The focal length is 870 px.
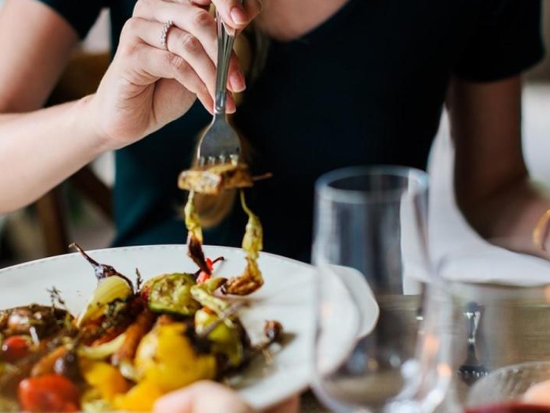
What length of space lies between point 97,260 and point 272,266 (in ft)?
0.57

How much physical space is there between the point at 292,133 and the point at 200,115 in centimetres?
14

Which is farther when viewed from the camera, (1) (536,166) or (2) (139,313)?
(1) (536,166)

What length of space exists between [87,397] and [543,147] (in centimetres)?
383

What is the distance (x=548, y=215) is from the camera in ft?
3.85

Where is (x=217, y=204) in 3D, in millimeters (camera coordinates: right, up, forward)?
(-80, 3, 1220)

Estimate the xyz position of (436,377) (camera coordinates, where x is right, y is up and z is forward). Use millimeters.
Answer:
(90, -96, 484)

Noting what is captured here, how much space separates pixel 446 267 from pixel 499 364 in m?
0.13

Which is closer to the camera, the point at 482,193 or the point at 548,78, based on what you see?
the point at 482,193

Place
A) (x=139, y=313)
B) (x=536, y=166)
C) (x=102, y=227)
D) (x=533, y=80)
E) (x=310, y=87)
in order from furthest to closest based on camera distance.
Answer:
(x=533, y=80), (x=536, y=166), (x=102, y=227), (x=310, y=87), (x=139, y=313)

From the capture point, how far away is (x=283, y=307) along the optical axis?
735 mm

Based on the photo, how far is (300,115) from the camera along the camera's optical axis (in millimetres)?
1273

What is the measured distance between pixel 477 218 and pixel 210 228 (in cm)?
42

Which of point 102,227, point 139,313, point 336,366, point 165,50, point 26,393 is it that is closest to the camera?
point 336,366

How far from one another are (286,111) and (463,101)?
12.5 inches

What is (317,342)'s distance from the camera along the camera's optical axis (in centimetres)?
47

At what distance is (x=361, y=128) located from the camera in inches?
51.3

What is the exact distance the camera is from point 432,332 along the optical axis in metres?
0.47

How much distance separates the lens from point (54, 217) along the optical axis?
5.16ft

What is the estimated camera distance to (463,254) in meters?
0.52

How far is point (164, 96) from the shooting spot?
926 millimetres

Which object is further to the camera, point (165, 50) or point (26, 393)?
point (165, 50)

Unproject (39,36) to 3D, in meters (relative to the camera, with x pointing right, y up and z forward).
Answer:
(-0.32, 0.23, 1.19)
